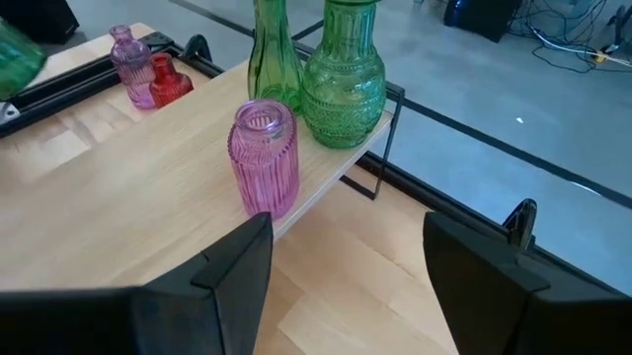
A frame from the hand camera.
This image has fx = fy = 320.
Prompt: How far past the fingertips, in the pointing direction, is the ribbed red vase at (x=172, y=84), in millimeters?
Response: 371

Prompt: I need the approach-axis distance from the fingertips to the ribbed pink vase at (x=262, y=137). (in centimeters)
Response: 10

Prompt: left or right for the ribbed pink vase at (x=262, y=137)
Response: left

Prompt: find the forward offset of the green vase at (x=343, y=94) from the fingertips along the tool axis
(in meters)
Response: 0.16

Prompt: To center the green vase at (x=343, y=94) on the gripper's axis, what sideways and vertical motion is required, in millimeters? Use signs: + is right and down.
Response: [12, -27]

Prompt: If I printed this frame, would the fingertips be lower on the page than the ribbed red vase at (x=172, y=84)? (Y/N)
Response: Y

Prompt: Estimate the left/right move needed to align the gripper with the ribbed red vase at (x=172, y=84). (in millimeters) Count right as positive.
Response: -213

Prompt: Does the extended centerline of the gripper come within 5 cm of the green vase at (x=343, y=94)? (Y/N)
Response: Y

